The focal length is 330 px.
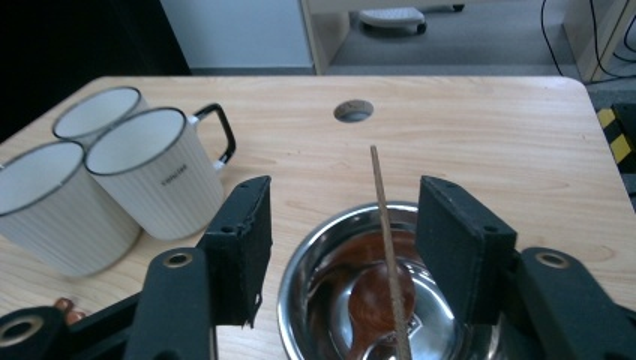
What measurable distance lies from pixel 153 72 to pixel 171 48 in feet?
0.472

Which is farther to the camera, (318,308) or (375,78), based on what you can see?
(375,78)

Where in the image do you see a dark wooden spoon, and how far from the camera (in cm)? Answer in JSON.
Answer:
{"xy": [375, 296], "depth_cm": 21.5}

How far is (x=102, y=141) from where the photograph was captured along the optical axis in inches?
11.18

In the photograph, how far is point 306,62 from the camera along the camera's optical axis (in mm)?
1649

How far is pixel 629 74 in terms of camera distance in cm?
126.3

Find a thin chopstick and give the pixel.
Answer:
(383,216)

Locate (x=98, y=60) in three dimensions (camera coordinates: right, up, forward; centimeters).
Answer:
(-95.0, 51.8, 140.4)

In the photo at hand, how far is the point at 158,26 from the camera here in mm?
1451

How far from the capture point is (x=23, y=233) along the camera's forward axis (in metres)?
0.245

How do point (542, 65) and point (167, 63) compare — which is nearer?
point (542, 65)

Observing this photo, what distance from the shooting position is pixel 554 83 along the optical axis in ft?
1.218

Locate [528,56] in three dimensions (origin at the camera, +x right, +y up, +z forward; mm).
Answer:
(965, 564, 1472)

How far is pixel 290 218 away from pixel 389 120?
0.168 meters

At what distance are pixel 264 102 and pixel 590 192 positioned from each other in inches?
14.76

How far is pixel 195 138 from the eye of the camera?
0.933 feet

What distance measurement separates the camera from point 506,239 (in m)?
0.068

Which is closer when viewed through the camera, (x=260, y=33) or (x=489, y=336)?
(x=489, y=336)

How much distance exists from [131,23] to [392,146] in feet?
4.964
